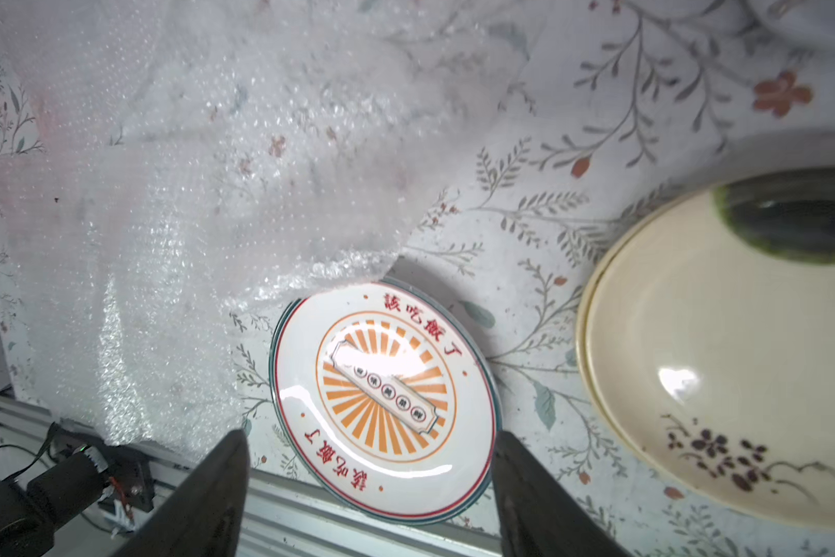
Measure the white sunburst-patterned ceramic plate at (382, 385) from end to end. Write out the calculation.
Real span ≈ 17.8 cm
Edge pixels: (356, 285), (418, 523)
Span in the image = √((418 - 356)² + (523 - 285)²) = 246 px
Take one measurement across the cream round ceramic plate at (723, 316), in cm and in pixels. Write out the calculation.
Real span ≈ 14.5 cm
Edge pixels: (723, 186), (723, 502)
Span in the image = 502 - 186 = 316 px
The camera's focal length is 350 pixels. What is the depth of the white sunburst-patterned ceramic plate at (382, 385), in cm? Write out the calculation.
Depth = focal length × real span / span in the image = 350 × 17.8 / 246 = 25.3 cm
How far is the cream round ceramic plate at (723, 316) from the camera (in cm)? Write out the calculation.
Depth = focal length × real span / span in the image = 350 × 14.5 / 316 = 16.1 cm
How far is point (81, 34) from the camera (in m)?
0.334
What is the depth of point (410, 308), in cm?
24.0
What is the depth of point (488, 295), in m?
0.224
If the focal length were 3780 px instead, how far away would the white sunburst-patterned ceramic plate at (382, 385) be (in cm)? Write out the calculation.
Depth = focal length × real span / span in the image = 3780 × 17.8 / 246 = 273.5 cm
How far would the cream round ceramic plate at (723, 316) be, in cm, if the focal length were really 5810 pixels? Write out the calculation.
Depth = focal length × real span / span in the image = 5810 × 14.5 / 316 = 266.6 cm
